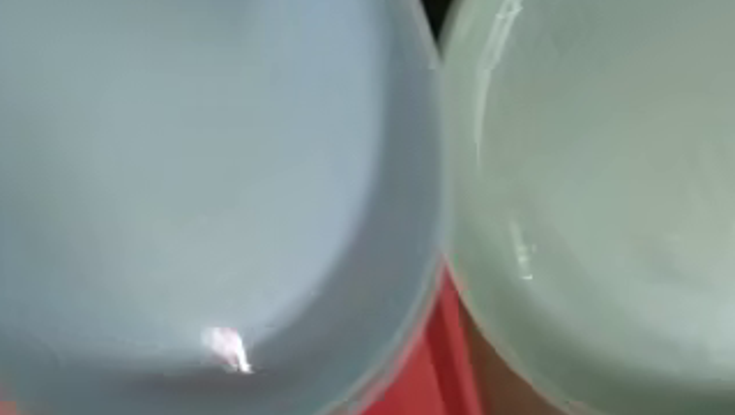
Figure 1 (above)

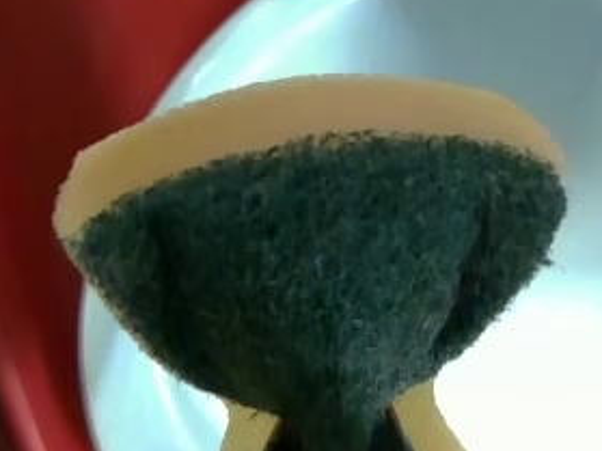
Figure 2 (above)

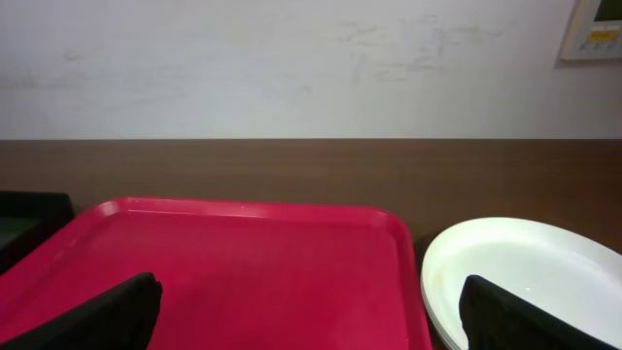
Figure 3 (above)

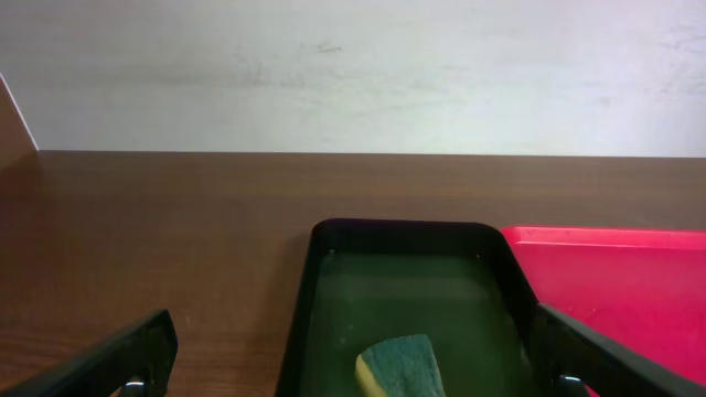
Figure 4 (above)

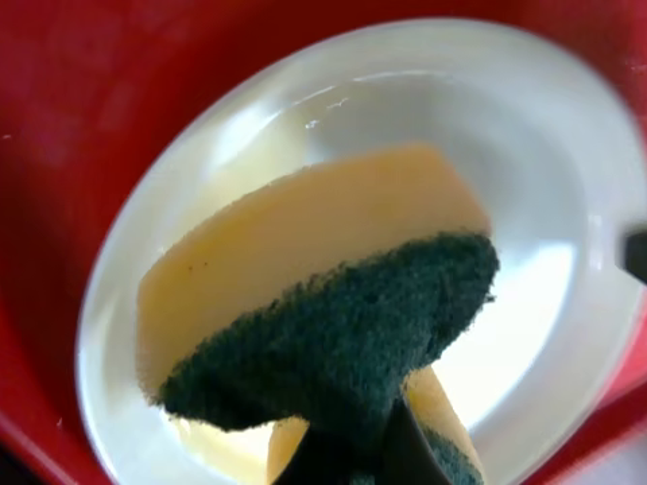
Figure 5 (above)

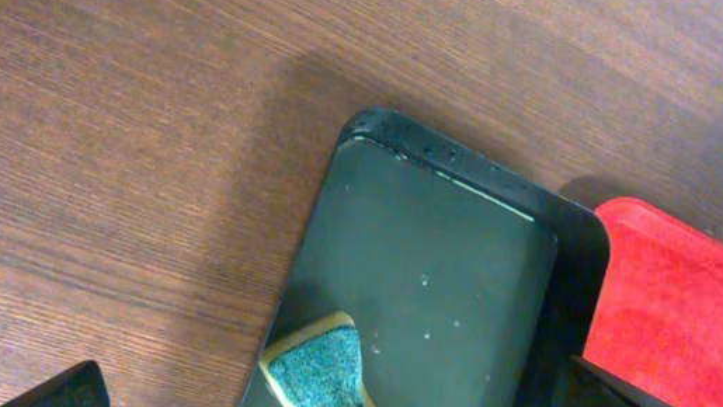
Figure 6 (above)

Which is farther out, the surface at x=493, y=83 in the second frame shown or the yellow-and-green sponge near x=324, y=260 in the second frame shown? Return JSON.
{"estimate": "surface at x=493, y=83 in the second frame shown"}

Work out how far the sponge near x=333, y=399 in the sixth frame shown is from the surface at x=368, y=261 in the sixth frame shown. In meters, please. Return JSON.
{"estimate_m": 0.082}

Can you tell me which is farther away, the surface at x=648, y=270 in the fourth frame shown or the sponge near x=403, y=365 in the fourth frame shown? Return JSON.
{"estimate": "surface at x=648, y=270 in the fourth frame shown"}

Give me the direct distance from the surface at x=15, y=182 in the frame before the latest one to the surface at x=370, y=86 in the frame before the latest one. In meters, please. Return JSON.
{"estimate_m": 0.089}

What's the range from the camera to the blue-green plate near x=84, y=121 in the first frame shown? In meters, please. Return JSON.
{"estimate_m": 0.213}

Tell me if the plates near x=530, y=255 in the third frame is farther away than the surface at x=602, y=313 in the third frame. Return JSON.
{"estimate": true}

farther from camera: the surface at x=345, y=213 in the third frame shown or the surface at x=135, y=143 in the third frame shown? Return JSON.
{"estimate": "surface at x=135, y=143 in the third frame shown"}

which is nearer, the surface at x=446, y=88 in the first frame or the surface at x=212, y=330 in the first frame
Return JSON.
{"estimate": "surface at x=446, y=88 in the first frame"}

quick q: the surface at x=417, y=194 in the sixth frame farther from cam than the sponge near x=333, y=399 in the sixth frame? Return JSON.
{"estimate": true}

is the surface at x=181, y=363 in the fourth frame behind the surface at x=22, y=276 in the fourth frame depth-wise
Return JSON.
{"estimate": false}

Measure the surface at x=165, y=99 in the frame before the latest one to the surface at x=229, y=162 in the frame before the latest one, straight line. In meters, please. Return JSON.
{"estimate_m": 0.021}

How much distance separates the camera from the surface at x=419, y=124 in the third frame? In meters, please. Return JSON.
{"estimate_m": 0.593}

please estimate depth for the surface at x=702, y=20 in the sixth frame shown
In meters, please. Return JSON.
{"estimate_m": 0.403}

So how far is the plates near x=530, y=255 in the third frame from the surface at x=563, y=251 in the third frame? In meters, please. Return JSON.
{"estimate_m": 0.028}

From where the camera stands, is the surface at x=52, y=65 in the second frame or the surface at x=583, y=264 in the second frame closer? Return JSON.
{"estimate": "surface at x=52, y=65 in the second frame"}

